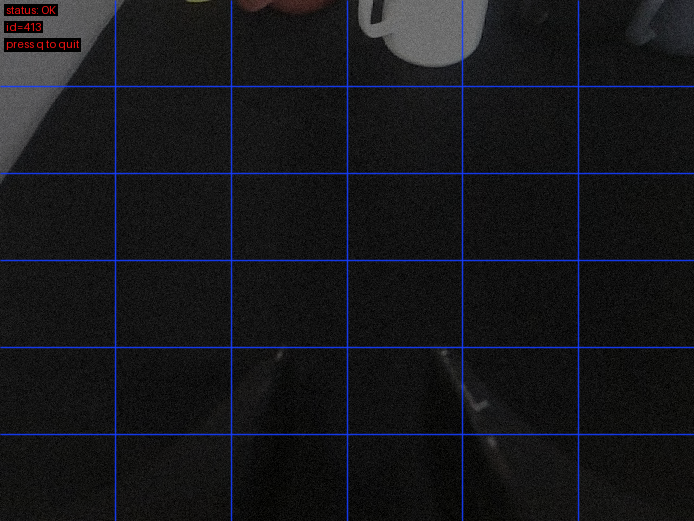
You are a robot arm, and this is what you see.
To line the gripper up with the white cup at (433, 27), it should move 0.063 m right and 0.079 m up.
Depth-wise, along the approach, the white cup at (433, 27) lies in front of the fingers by 0.354 m.
